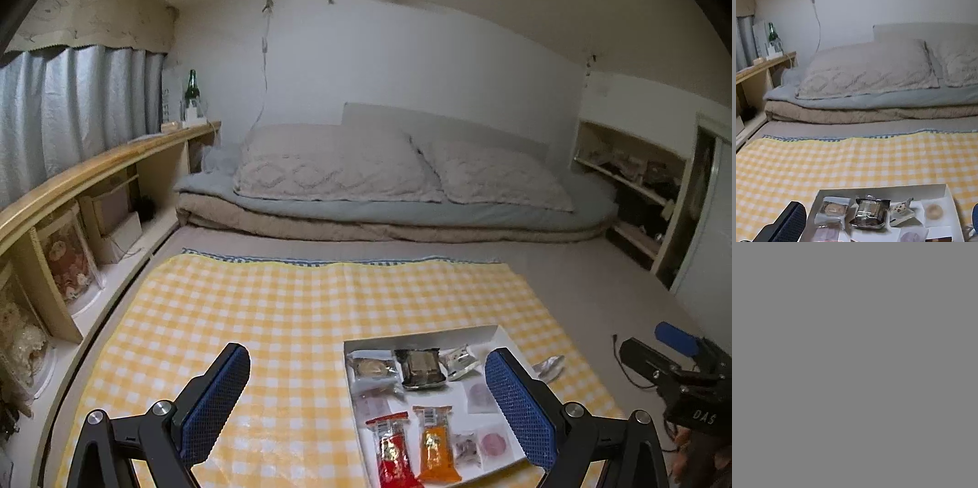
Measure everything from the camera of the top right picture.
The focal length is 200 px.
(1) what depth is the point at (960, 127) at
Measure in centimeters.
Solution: 73.7 cm
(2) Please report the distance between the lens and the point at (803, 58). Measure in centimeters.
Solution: 136.6 cm
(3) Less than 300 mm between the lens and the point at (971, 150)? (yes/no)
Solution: no
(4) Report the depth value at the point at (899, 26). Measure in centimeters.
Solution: 115.2 cm
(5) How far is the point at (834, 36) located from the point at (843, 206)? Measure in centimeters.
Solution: 113.1 cm
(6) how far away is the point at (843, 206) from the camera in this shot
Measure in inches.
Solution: 17.2 in
